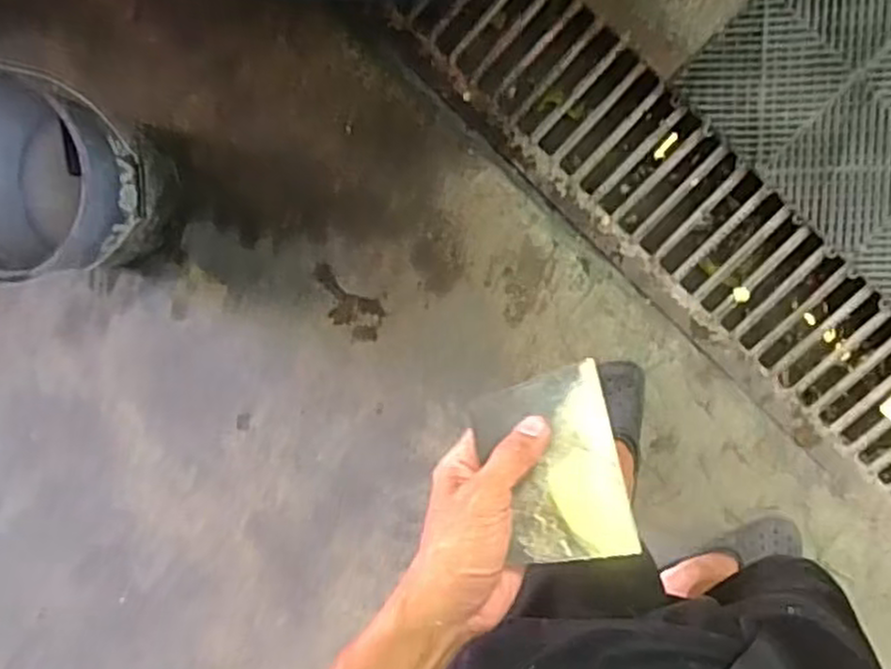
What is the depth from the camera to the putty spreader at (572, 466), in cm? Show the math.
Edge pixels: (538, 375), (585, 562)
True size across the line of sight ≈ 12.1 cm
Apparent size = sqrt((585 - 538)^2 + (562 - 375)^2) = 193 px
Focal length ≈ 750 px
Distance = focal length * true size / apparent size = 750 * 12.1 / 193 = 47.0 cm
